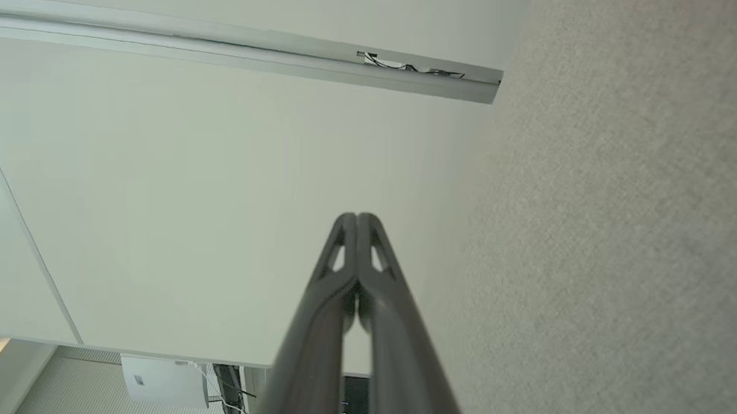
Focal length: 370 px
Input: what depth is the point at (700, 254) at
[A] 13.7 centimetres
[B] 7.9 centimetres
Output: [A]
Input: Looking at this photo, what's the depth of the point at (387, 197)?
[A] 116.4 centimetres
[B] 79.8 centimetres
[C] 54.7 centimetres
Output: [B]
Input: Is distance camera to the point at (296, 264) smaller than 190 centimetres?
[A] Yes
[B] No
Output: [A]
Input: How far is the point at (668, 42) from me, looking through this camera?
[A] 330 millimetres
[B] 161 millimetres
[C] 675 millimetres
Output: [B]
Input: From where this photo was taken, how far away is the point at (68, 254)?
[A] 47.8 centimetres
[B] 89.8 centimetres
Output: [B]
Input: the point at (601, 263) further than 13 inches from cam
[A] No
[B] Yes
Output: [A]
